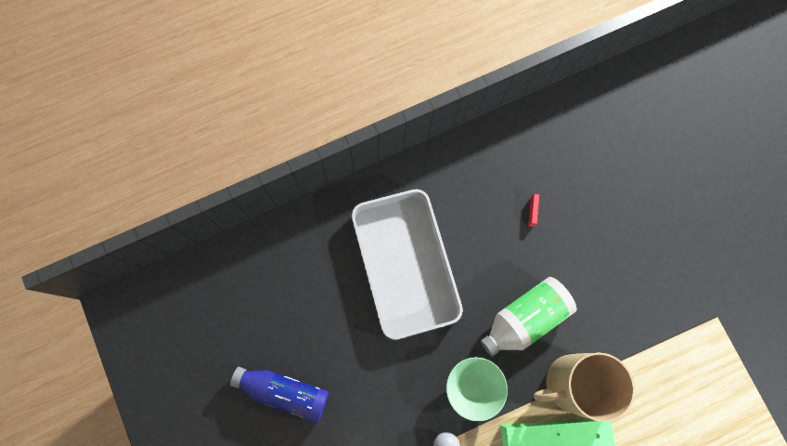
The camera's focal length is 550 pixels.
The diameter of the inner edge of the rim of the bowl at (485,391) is 9.0 centimetres.
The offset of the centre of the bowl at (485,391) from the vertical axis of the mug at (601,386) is 16.5 centimetres.
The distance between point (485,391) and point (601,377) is 18.8 centimetres.
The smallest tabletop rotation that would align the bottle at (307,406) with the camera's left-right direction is 19°.
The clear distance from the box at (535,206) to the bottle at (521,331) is 9.4 centimetres.
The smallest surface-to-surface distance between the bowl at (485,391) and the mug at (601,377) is 3.9 centimetres.
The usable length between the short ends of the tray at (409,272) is 22.1 centimetres.
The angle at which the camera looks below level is 76°.
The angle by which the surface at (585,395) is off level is 0°.
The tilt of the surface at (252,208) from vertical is 0°.
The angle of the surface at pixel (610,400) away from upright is 1°.
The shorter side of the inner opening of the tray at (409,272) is 12.4 centimetres.
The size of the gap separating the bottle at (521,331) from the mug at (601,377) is 4.6 centimetres.
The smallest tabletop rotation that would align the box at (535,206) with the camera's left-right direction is 82°.
